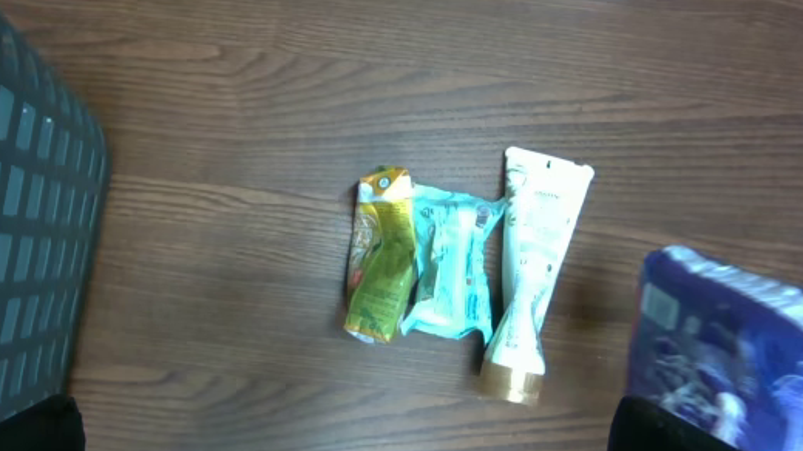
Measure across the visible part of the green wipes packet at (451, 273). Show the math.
True size ≈ 12.2 cm
Edge pixels: (445, 337), (460, 193)
Apparent size = √((460 - 445)² + (337 - 193)²) = 145 px
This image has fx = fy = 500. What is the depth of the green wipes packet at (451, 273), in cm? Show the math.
Depth = focal length × true size / apparent size = 500 × 12.2 / 145 = 42.1 cm
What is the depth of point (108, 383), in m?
0.43
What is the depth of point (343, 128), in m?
0.44
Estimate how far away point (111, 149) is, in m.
0.43
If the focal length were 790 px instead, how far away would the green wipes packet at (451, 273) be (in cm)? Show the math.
Depth = focal length × true size / apparent size = 790 × 12.2 / 145 = 66.5 cm
